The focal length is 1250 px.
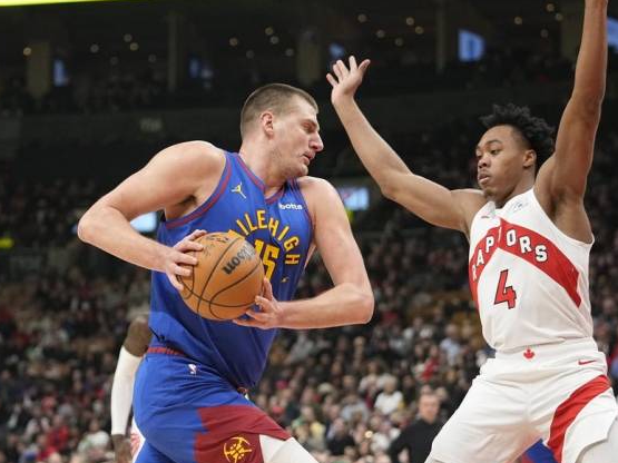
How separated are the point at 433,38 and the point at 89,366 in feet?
63.1

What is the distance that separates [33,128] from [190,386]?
31.2 metres

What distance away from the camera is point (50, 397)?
21.2m

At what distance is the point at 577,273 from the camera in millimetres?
5722

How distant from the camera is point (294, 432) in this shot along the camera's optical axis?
15403mm

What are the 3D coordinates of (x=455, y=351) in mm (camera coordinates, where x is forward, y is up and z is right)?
(17949, -1717, 2107)

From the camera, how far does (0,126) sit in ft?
115

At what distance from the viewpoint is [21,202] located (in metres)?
32.9

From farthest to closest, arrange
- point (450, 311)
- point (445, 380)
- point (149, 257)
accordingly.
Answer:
1. point (450, 311)
2. point (445, 380)
3. point (149, 257)

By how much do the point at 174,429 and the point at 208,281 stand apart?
2.47 feet

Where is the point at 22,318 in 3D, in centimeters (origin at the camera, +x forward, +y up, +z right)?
(2690, -190, -622)

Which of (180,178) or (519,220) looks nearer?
(180,178)

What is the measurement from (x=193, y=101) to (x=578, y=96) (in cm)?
2836

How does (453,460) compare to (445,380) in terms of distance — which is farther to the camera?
(445,380)

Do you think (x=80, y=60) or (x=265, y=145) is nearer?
(x=265, y=145)

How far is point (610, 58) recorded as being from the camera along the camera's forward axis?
29.1m

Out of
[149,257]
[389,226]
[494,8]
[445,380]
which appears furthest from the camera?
[494,8]

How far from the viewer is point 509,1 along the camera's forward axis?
34124 millimetres

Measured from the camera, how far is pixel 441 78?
31.5 meters

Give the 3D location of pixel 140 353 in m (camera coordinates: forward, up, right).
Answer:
(7.89, -0.78, -1.07)

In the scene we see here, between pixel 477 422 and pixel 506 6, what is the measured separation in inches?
1191

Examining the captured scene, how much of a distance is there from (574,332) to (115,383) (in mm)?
3470

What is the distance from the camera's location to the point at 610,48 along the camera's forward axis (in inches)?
1221
